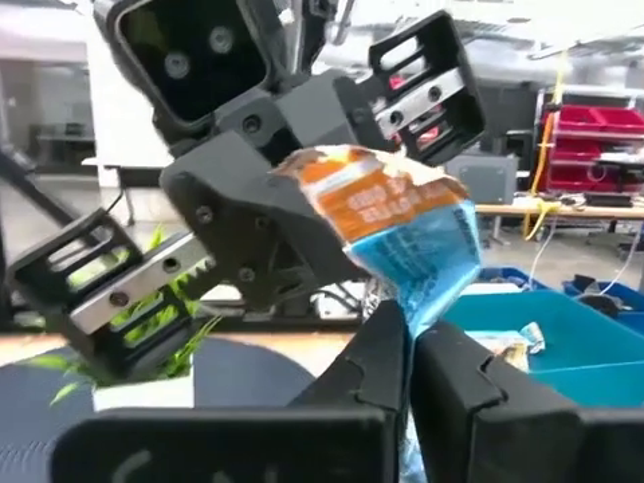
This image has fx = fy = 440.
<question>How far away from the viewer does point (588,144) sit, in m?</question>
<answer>It's 3.933 meters away.</answer>
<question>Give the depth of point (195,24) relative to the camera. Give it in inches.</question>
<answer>5.8 inches, roughly.</answer>
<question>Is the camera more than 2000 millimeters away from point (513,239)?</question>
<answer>Yep</answer>
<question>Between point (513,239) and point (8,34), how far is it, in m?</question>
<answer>My estimate is 4.916 meters.</answer>
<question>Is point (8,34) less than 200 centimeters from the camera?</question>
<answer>Nope</answer>
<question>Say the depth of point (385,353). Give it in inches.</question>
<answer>Looks like 2.9 inches.</answer>
